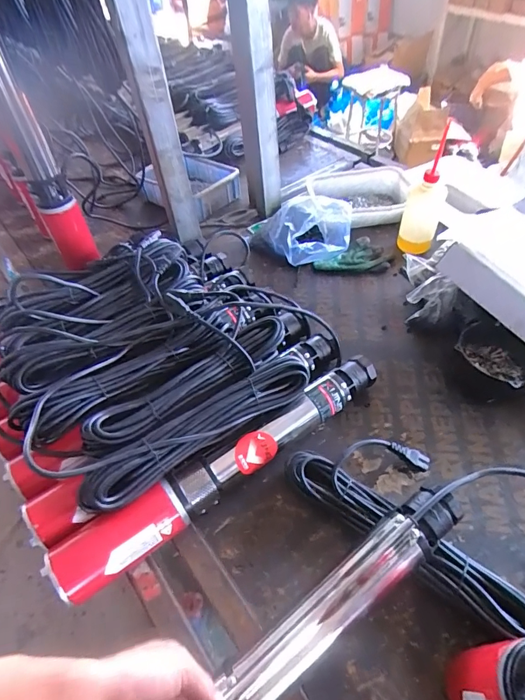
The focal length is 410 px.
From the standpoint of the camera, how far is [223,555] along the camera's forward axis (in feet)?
1.799

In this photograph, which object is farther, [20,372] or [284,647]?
[20,372]

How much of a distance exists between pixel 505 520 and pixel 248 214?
2.939 ft

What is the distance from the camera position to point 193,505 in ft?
1.789

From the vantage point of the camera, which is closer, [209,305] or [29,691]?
[29,691]

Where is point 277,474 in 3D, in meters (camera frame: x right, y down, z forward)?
(0.022, 0.189, 0.619)

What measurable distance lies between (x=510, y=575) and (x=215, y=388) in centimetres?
45.6

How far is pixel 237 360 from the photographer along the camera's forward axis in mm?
641

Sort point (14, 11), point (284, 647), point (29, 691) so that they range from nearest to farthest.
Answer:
point (29, 691) → point (284, 647) → point (14, 11)

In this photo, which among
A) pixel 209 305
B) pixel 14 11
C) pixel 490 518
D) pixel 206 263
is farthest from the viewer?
pixel 14 11

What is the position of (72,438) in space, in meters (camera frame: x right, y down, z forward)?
(-0.274, 0.127, 0.587)

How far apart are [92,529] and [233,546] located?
184mm

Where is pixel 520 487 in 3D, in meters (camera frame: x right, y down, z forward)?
(0.368, 0.196, 0.581)

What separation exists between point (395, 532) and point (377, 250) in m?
0.655

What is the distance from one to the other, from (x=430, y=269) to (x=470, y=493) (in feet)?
1.461

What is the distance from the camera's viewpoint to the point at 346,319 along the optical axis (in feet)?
2.643

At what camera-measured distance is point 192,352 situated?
0.660 metres

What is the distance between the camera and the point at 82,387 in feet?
1.938

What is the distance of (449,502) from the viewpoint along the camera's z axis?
48.2 cm

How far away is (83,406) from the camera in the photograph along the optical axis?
582 mm

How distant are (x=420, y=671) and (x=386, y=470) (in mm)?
238

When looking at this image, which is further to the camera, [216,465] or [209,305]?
[209,305]

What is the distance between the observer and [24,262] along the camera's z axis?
1040 mm
